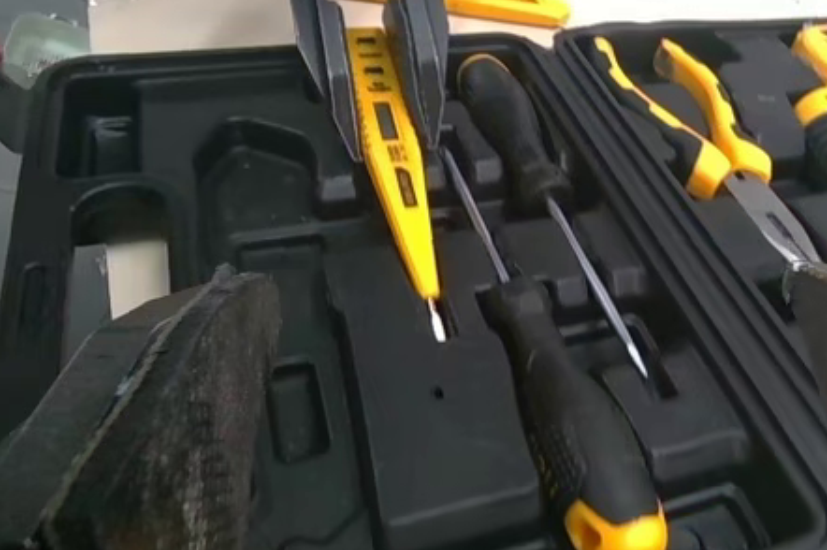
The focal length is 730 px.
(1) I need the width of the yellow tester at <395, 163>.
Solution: 1.6 centimetres.
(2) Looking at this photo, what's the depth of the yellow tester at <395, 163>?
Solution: 24.3 centimetres.
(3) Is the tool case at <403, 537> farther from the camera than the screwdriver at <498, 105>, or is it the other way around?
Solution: The screwdriver.
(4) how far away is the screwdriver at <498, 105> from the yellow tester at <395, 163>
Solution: 5.4 centimetres.
